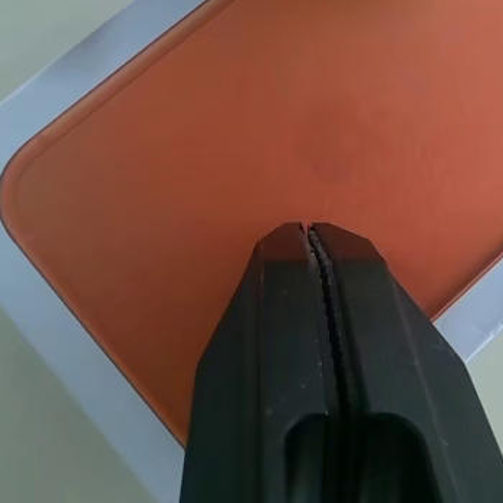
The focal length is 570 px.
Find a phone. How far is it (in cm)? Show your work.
Pixel: (413, 102)
Edge pixels: (201, 5), (443, 307)
Apparent span = √((443 - 201)² + (307 - 5)²) = 387 px
Physical span ≈ 7.3 cm
Depth = focal length × physical span / apparent span = 570 × 7.3 / 387 = 10.8 cm
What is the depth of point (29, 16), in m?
0.139
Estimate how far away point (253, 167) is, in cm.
10.5
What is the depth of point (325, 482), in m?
0.061
